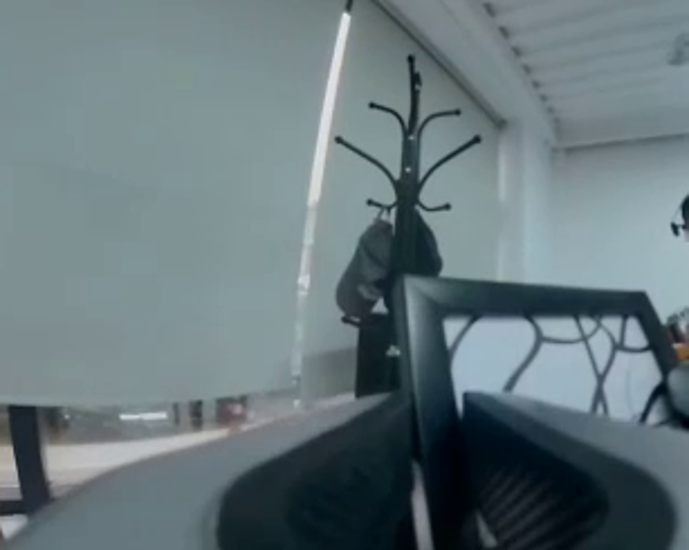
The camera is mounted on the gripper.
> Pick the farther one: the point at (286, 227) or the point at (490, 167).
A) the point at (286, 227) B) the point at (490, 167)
B) the point at (490, 167)
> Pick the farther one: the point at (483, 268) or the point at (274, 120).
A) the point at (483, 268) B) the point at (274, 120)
A) the point at (483, 268)
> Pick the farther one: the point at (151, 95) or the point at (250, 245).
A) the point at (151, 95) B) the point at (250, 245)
B) the point at (250, 245)
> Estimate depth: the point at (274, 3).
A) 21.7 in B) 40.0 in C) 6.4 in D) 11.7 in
B) 40.0 in
